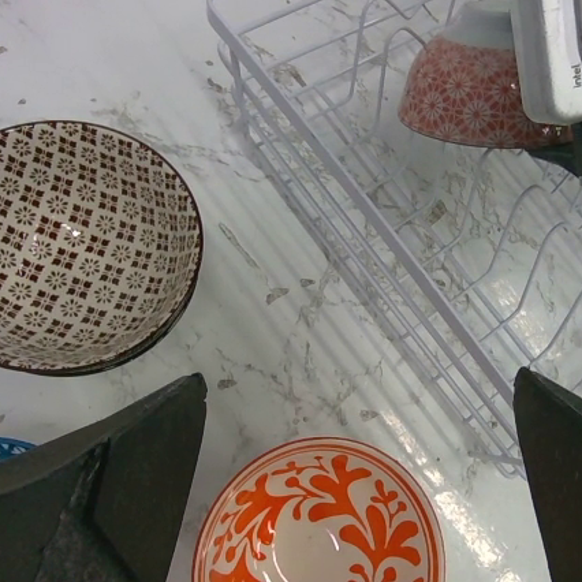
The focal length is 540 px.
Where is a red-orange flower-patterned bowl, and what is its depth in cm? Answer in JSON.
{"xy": [321, 549], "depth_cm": 28.1}
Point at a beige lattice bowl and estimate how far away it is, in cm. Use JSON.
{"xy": [60, 228], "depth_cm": 27.6}
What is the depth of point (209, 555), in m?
0.234
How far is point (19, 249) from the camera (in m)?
0.265
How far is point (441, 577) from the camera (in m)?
0.248
